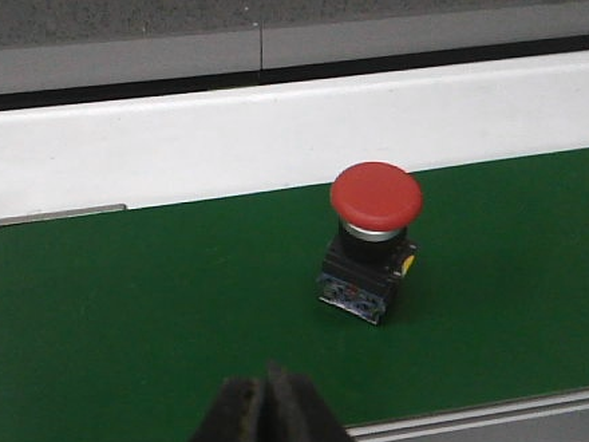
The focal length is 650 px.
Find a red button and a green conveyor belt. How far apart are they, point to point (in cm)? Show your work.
Red button: pixel (376, 197), depth ≈ 27.6 cm
Green conveyor belt: pixel (546, 284), depth ≈ 33.8 cm
Difference across the image ≈ 10.5 cm
Depth difference = 33.8 - 27.6 = 6.2 cm
Total distance = sqrt(difference across the image^2 + depth difference^2) = sqrt(10.5^2 + 6.2^2) = 12.2 cm
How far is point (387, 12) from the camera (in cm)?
51.5
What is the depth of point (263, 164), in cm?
49.5
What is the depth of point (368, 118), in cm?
52.3
